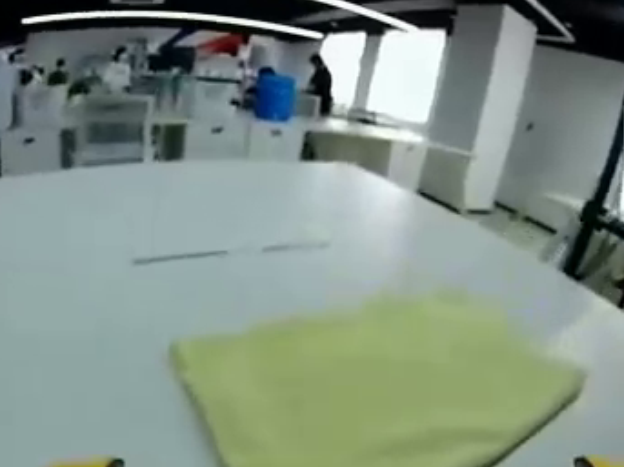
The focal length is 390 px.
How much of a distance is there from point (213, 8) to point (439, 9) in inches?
133.32

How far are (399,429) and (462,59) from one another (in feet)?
14.608

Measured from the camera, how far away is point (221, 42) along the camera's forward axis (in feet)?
18.705

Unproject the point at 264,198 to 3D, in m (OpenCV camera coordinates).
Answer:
(-0.092, -0.069, 0.752)

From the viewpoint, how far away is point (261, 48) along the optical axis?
594.7 cm

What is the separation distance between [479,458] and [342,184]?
2.611 ft

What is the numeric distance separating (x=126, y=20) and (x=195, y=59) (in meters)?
1.406

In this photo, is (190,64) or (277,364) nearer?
(277,364)

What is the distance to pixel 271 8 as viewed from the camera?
221.43 inches

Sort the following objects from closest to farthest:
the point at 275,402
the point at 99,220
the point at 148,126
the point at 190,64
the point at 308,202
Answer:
the point at 275,402
the point at 99,220
the point at 308,202
the point at 148,126
the point at 190,64

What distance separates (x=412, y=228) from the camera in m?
0.723

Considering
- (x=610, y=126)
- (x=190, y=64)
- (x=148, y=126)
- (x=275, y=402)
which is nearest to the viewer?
(x=275, y=402)

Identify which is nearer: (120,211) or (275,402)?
(275,402)

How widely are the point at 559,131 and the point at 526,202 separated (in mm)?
1022

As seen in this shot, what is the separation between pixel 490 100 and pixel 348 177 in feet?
11.161

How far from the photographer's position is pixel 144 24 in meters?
5.138

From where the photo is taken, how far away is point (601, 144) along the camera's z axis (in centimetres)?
342.3

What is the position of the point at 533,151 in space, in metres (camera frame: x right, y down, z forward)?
(2.693, -1.129, 4.172)

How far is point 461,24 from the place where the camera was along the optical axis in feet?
12.375

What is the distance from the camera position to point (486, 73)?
3.588 metres

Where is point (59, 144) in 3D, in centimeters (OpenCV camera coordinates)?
(-142.5, -56.6, 180.9)

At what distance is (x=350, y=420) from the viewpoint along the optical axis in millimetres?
260

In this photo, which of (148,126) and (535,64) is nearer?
(148,126)
